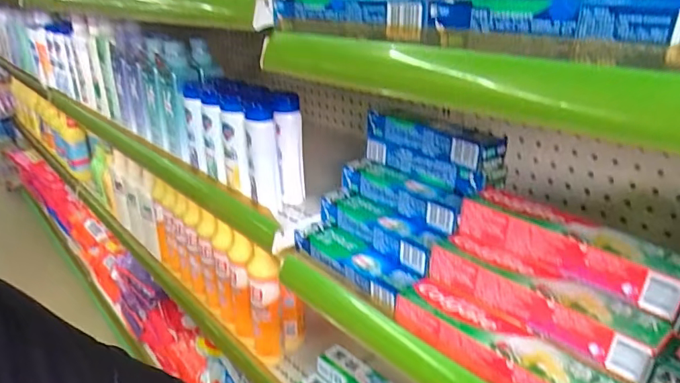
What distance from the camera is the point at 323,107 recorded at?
1.016 m

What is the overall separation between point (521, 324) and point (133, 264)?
128.7 cm

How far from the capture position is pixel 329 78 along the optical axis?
18.13 inches

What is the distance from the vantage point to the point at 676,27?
0.275 m

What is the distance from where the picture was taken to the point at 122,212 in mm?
1258

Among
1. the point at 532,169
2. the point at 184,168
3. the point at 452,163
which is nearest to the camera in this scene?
the point at 452,163

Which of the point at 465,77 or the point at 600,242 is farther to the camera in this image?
the point at 600,242

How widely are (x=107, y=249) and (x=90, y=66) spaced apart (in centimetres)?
81.9

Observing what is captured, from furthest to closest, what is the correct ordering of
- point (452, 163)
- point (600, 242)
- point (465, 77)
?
point (452, 163) → point (600, 242) → point (465, 77)

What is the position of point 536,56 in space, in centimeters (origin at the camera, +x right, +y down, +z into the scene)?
(12.8, -8.9, 33.9)

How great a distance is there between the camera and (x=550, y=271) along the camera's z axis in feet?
1.596

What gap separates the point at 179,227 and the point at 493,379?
71.6 cm

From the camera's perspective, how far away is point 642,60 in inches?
11.45

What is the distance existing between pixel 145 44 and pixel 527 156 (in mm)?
664

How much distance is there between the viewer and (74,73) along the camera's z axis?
1.223 metres

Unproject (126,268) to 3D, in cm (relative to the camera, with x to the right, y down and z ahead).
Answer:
(-68.5, 24.8, 150.8)

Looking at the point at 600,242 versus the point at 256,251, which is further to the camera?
the point at 256,251

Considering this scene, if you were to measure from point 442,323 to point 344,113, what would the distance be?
59.7cm

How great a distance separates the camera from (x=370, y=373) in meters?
0.733

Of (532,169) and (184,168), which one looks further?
(184,168)

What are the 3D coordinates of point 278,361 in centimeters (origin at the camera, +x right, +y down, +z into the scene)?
(-10.9, 29.8, 84.0)

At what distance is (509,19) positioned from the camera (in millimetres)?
343

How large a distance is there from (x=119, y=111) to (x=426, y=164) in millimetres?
729
